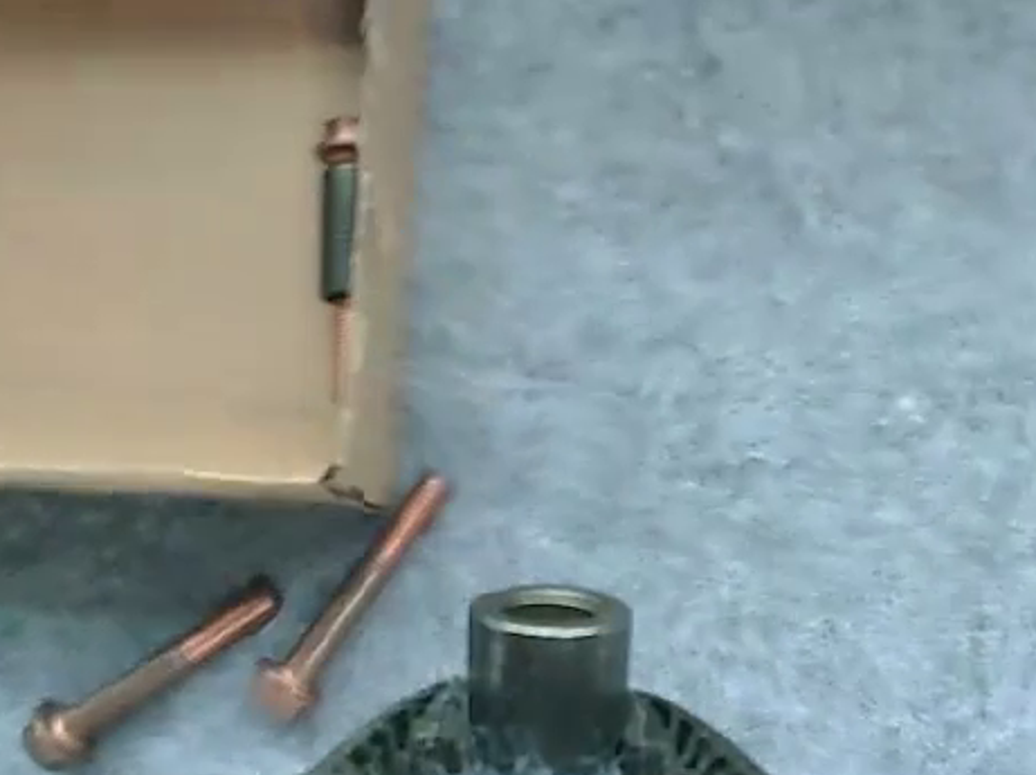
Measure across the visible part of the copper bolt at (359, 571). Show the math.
Actual span: about 7.3 cm
Edge pixels: (269, 710), (422, 476)
Span in pixels = sqrt((422 - 269)^2 + (710 - 476)^2) = 280 px
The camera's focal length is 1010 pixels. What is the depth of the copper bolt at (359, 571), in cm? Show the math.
Distance = focal length * actual span / span in pixels = 1010 * 7.3 / 280 = 26.3 cm
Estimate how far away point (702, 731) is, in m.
0.115
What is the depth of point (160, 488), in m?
0.233
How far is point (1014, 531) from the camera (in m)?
0.262
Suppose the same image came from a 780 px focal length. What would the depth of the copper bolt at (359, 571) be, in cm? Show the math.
Distance = focal length * actual span / span in pixels = 780 * 7.3 / 280 = 20.3 cm
